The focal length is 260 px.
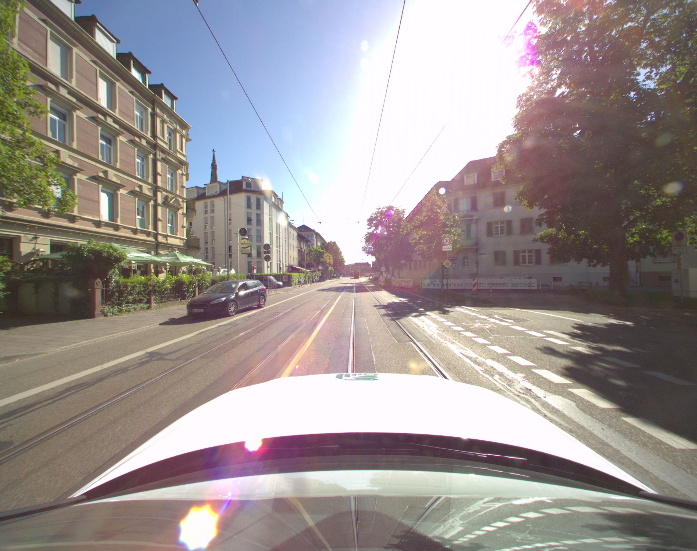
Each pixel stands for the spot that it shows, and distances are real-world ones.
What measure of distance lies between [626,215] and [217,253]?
48837mm

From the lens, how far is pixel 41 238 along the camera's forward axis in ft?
42.7

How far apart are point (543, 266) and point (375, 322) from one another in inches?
1063

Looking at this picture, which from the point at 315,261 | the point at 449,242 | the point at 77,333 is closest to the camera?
the point at 77,333

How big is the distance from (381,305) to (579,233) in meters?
10.9

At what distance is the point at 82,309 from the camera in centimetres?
956

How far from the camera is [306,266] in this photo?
71.2 meters

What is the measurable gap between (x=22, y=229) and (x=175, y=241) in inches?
402

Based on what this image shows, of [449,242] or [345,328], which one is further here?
[449,242]

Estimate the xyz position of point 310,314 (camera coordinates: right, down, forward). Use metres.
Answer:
(-1.75, 1.61, 10.61)

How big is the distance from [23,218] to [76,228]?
90.9 inches

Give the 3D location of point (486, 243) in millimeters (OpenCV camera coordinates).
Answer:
(15108, -3370, 29533)

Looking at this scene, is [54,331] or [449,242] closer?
[54,331]

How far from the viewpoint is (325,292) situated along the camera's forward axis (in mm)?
23331

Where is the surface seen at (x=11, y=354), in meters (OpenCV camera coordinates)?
(-7.19, 1.66, 5.48)

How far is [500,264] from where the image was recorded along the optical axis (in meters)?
29.0

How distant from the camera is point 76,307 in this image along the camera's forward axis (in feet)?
31.3

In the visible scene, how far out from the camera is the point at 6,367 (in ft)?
16.3

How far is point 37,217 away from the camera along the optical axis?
12.9m

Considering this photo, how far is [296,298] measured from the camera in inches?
710

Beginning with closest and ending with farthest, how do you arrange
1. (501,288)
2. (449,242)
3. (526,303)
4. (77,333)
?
1. (77,333)
2. (526,303)
3. (449,242)
4. (501,288)

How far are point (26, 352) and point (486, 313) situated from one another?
43.0 feet
